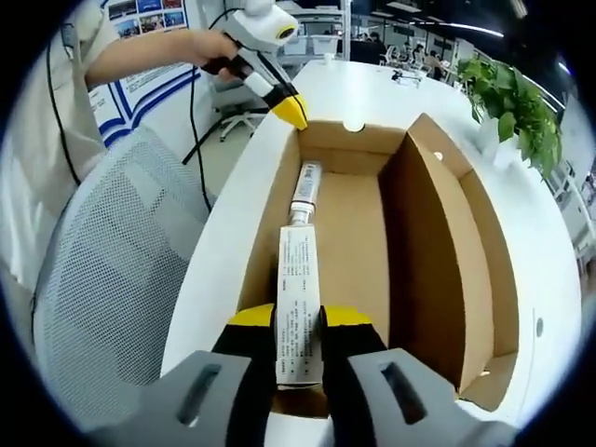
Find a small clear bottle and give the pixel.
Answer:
[305, 191]

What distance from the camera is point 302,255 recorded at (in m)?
0.139

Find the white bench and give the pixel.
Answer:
(549,279)

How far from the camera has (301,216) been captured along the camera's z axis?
222 millimetres

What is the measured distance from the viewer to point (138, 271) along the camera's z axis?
0.182 m

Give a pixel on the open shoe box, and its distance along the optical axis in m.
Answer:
(437, 243), 0.142 m

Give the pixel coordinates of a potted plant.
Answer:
(517, 108)

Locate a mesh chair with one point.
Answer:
[112, 279]

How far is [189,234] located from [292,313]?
0.218 metres

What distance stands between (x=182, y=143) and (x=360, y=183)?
1.872 meters

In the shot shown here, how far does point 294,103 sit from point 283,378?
0.854ft

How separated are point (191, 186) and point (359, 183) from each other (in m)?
0.250

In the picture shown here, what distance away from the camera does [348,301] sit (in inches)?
7.31

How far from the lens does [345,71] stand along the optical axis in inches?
31.45

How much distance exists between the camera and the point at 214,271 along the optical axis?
0.215 meters

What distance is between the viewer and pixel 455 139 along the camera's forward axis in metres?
0.379

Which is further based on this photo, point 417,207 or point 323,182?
point 323,182

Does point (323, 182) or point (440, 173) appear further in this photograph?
point (323, 182)

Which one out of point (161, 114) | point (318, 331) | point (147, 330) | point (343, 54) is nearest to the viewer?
point (318, 331)

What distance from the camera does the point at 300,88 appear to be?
582 millimetres

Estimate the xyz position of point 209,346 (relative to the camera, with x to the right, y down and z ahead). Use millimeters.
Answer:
(-95, 136, 162)

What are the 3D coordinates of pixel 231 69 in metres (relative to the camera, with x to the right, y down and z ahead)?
(-0.083, -0.186, 0.179)
